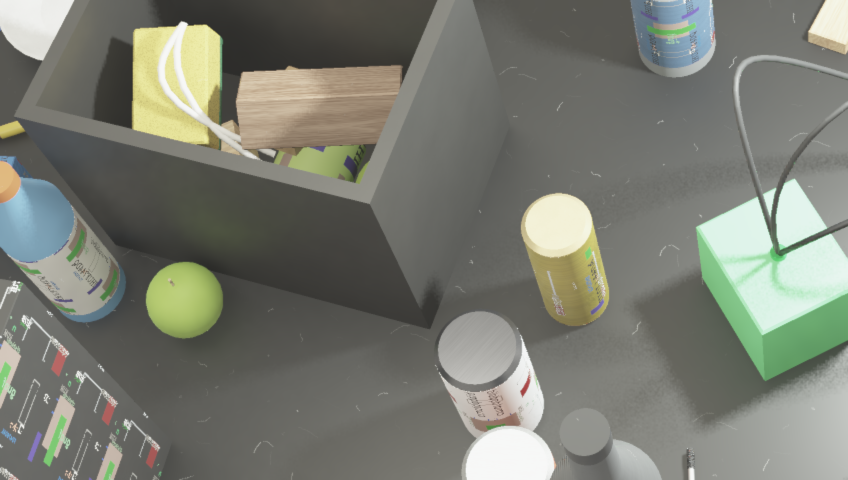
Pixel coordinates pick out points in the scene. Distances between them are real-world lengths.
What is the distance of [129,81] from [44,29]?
230 mm

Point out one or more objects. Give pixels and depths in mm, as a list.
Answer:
- can (488, 372): 1237 mm
- bottle (57, 248): 1361 mm

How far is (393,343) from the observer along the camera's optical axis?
1399mm

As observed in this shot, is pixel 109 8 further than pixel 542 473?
Yes

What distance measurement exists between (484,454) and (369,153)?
367mm

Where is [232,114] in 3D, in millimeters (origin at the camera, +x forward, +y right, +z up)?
(1531, -172, 113)

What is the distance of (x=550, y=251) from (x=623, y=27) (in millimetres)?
315

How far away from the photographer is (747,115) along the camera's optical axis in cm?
143.0

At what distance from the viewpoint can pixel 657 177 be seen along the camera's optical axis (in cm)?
142.0

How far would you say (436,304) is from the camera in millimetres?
1399

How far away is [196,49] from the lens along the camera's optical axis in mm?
1356

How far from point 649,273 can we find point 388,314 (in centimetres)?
21.5

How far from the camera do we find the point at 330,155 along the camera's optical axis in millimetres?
1418

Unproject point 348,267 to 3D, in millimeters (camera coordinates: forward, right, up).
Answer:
(1337, -59, -22)

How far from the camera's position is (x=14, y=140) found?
1570 mm

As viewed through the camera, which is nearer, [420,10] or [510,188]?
[420,10]

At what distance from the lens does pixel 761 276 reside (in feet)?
4.136

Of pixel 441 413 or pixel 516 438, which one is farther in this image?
pixel 441 413
